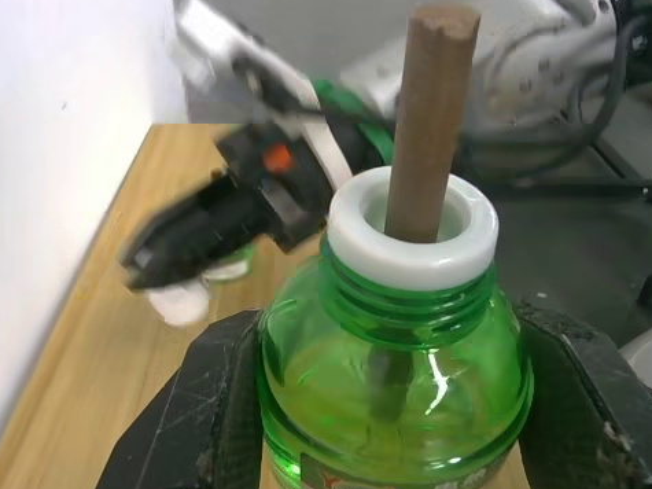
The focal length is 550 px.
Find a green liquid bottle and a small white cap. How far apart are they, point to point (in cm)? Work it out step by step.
Green liquid bottle: at (397, 374), depth ≈ 7.2 cm
Small white cap: at (452, 263), depth ≈ 6.4 cm
Offset across the image ≈ 1.6 cm
Depth offset = 7.2 − 6.4 = 0.8 cm
Distance = √(offset across the image² + depth offset²) = √(1.6² + 0.8²) = 1.8 cm
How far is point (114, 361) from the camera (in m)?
0.302
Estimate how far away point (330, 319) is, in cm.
7.3
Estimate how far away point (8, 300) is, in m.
0.290
